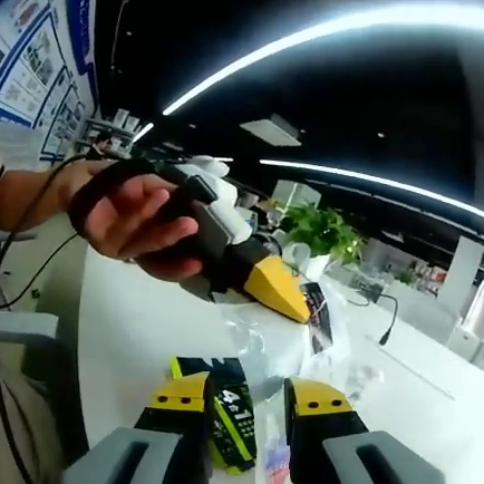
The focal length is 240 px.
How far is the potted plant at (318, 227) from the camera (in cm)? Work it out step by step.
Actual span ≈ 25.4 cm
Edges: (307, 204), (333, 258)
Apparent span = √((333 - 307)² + (258 - 204)²) = 60 px
Distance = focal length · actual span / apparent span = 240 · 25.4 / 60 = 101.6 cm
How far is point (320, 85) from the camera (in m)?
2.24
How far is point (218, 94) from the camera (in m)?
3.32
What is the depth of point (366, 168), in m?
3.84
